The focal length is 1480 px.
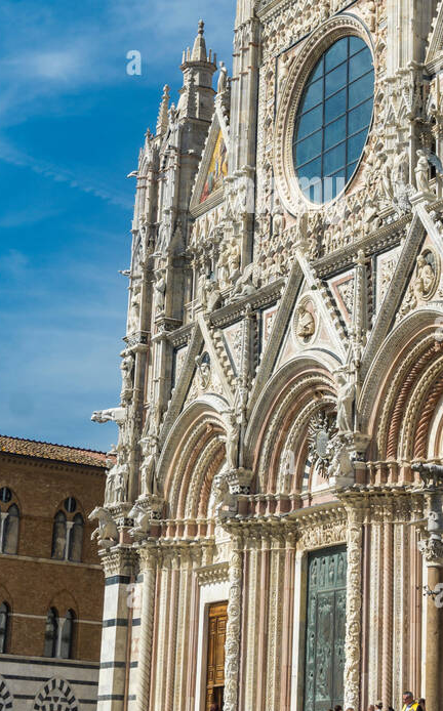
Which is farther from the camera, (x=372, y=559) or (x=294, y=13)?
(x=294, y=13)

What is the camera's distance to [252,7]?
33286 millimetres

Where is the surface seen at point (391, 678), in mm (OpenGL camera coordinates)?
(2743, -5201, -24246)

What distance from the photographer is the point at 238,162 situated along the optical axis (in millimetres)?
32323

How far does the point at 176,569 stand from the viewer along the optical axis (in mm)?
32431

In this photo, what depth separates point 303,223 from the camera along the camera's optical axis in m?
28.8

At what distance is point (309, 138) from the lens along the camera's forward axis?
30.5 meters

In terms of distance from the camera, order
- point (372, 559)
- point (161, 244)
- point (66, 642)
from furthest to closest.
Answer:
point (66, 642)
point (161, 244)
point (372, 559)

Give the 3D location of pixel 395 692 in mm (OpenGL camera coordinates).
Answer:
(2794, -5387, -24132)

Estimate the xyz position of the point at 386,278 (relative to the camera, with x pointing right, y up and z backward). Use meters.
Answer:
(2.87, 1.34, -25.71)

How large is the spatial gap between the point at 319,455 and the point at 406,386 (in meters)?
3.63

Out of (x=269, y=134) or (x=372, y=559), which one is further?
(x=269, y=134)

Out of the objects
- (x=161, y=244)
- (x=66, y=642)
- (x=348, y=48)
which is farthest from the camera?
(x=66, y=642)

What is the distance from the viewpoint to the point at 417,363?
24705mm

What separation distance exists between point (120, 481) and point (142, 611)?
309cm

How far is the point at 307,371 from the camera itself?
28.2 meters

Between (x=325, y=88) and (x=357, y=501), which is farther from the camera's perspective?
(x=325, y=88)

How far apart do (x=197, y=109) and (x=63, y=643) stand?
1733 cm

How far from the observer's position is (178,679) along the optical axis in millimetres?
31585

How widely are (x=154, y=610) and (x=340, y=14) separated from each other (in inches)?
523

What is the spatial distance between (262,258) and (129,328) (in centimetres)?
608

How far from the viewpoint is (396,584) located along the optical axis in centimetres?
2456

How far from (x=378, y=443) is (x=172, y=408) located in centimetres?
877
